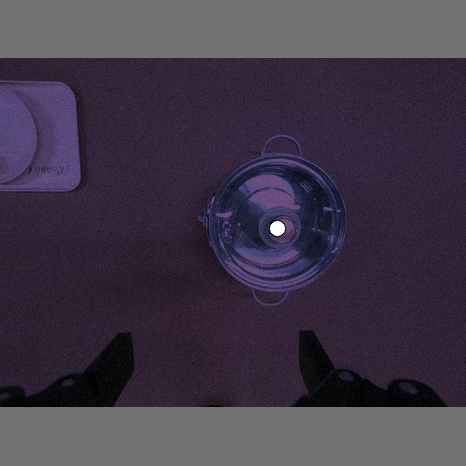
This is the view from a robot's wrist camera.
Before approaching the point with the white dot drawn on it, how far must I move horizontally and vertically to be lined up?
right: 79 millimetres; up: 36 millimetres
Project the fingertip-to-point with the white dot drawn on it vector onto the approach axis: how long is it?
278 millimetres
